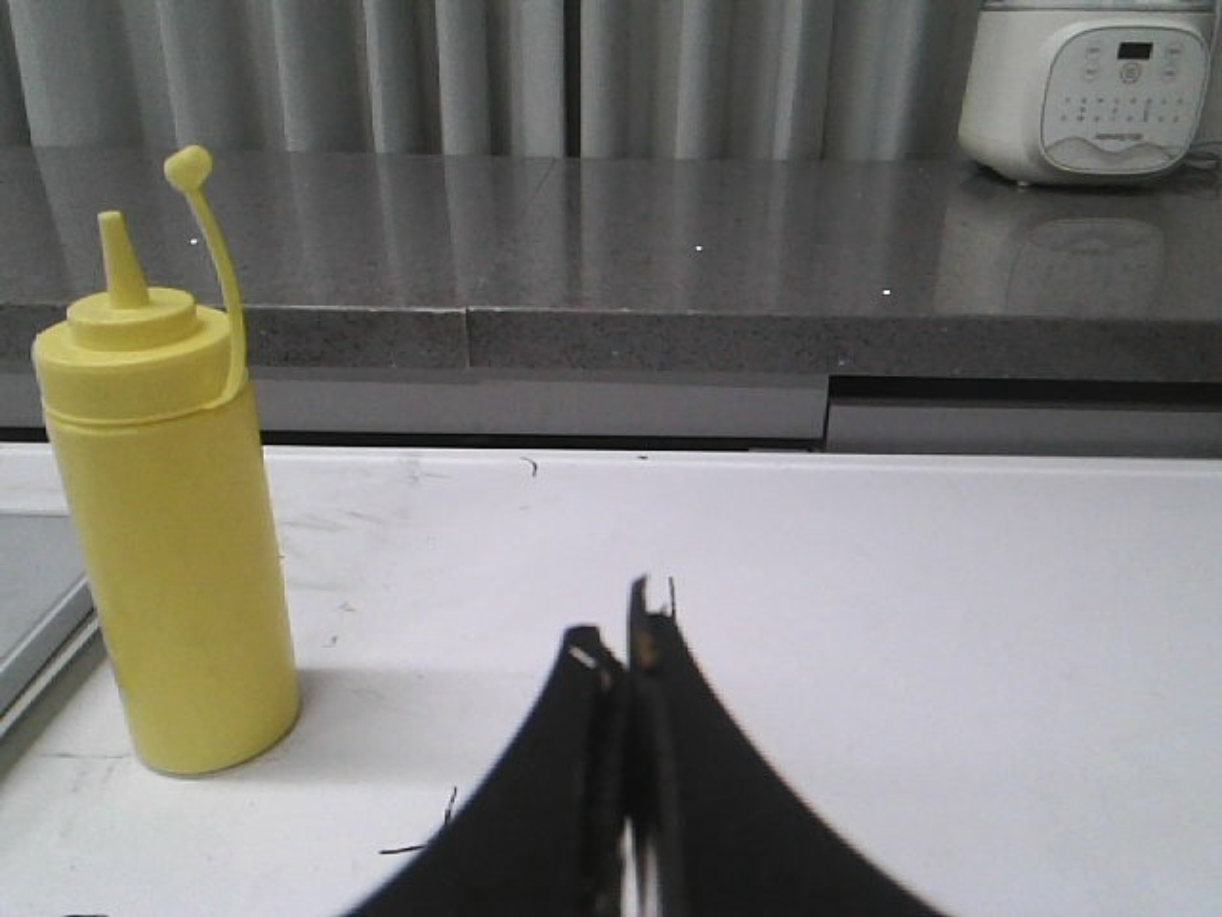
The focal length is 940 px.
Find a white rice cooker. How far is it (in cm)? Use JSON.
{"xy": [1089, 86], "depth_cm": 82.1}
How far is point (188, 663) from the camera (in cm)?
33.0
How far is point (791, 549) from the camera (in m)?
0.496
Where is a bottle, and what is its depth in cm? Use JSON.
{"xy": [172, 526], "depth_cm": 30.7}
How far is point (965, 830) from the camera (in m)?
0.329
